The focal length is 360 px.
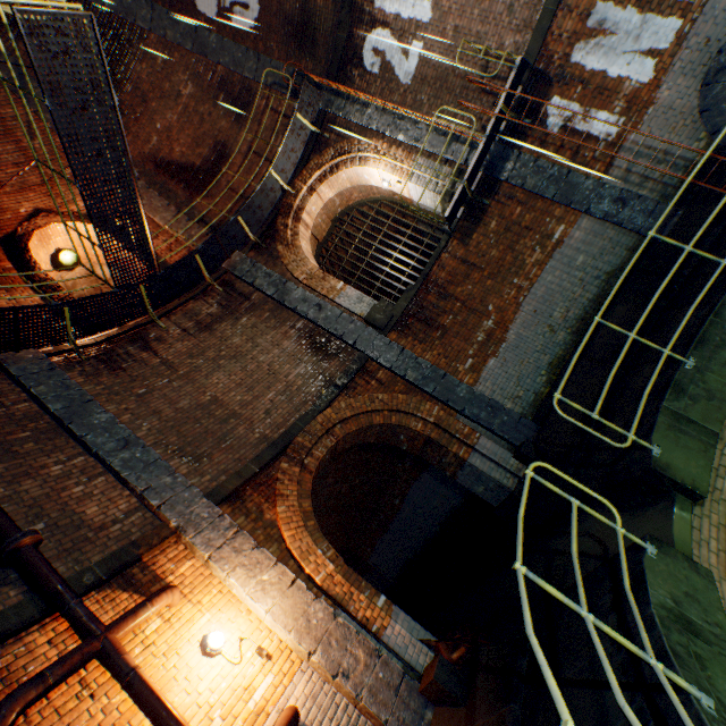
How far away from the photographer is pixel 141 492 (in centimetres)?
569

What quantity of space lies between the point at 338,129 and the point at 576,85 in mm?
5992

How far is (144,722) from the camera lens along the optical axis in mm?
3596

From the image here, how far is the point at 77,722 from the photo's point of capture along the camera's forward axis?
11.0 feet

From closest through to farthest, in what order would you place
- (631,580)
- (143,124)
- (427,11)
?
(631,580)
(427,11)
(143,124)

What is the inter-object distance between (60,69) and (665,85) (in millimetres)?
10726

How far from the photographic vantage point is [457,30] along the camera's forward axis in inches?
331

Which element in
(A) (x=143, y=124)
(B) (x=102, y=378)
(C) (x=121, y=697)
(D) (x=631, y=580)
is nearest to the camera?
(D) (x=631, y=580)

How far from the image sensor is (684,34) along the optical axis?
6.66 meters

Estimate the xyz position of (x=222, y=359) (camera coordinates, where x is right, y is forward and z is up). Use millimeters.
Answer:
(-3416, 8852, 97)

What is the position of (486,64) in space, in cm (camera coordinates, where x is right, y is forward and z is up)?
(285, 840, 692)

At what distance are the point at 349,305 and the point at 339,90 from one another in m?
5.76

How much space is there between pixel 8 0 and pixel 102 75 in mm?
1199

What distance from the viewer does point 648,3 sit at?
6691 mm

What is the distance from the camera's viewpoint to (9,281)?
27.9 ft

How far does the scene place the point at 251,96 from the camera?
11062 mm

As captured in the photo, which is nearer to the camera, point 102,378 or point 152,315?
point 102,378

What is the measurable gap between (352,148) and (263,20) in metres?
4.39

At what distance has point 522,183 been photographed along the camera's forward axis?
340 inches

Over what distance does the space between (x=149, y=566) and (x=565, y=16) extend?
12.3m

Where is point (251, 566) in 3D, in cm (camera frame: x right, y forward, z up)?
(-164, 533, -299)

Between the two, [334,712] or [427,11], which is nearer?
[334,712]

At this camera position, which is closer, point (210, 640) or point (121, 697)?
point (121, 697)
